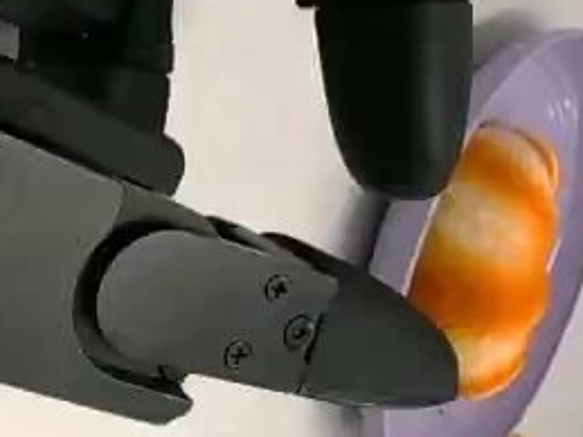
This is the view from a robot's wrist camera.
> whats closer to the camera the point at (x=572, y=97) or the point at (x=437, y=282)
Pretty sure it's the point at (x=437, y=282).
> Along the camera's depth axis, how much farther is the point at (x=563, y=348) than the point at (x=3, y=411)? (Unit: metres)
0.334 metres farther.
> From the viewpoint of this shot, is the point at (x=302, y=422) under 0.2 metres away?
nope
